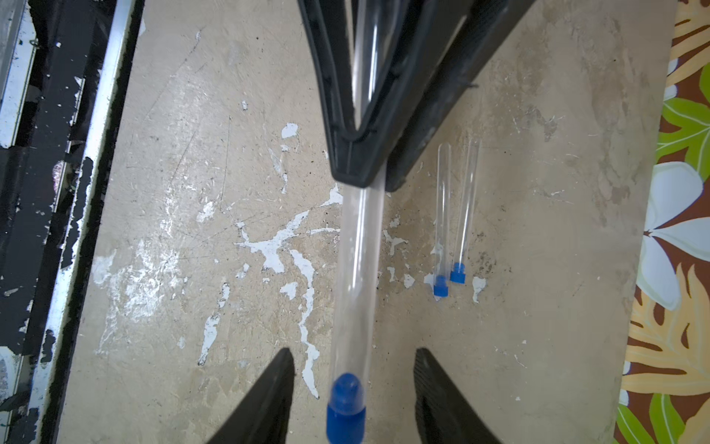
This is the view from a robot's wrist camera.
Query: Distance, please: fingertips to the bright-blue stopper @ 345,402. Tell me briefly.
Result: The separation between the fingertips and the bright-blue stopper @ 345,402 measures 0.5 inches.
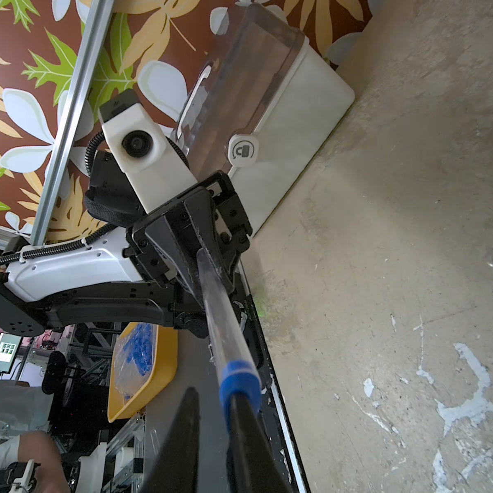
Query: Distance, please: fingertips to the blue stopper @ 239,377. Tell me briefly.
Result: The separation between the fingertips and the blue stopper @ 239,377 measures 0.5 inches.
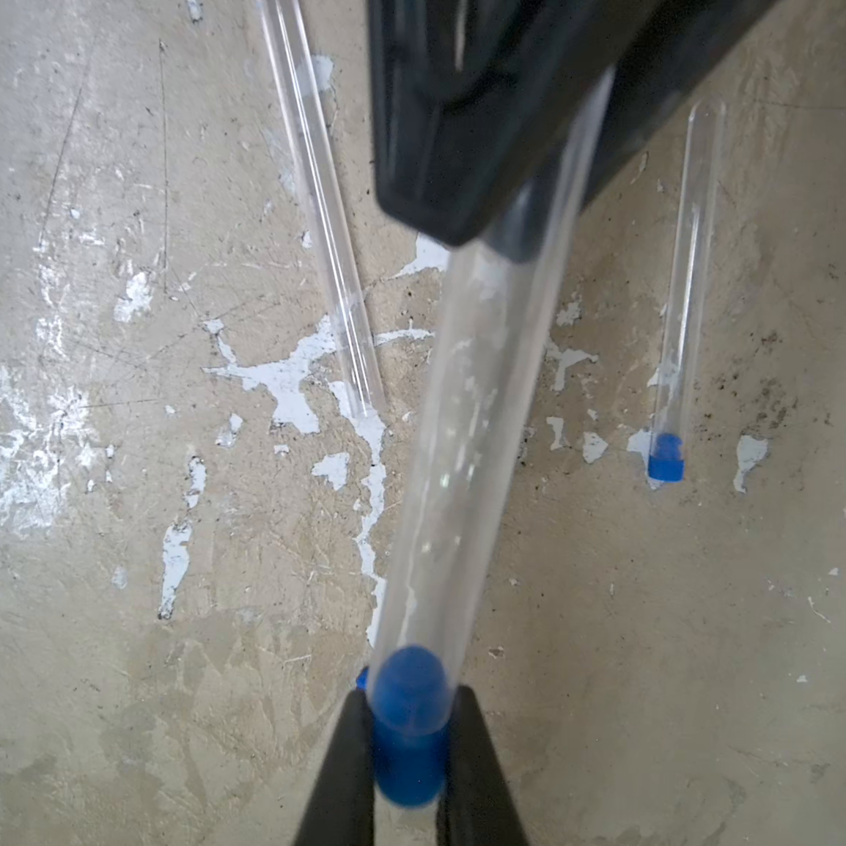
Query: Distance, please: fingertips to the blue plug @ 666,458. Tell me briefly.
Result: The separation between the fingertips and the blue plug @ 666,458 measures 7.9 inches.
